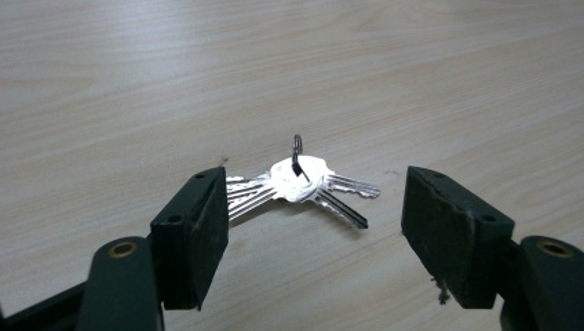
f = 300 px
Which is farther away in this picture, the point at (283, 192) or the point at (519, 105)?
The point at (519, 105)
the depth at the point at (132, 266)?
60 mm
Guess how far the point at (404, 31) is from the lens.
289 mm
Could you tell me how far apart the point at (555, 221) and the point at (459, 83) really are?
129 mm
